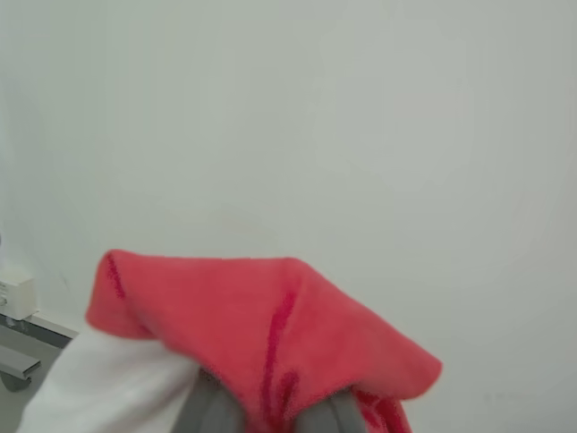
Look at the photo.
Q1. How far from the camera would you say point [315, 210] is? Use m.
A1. 0.628 m

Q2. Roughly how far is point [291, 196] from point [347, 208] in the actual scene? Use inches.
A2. 3.3 in

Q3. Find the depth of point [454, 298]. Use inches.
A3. 22.7 in

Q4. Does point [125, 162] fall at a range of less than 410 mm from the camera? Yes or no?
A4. No

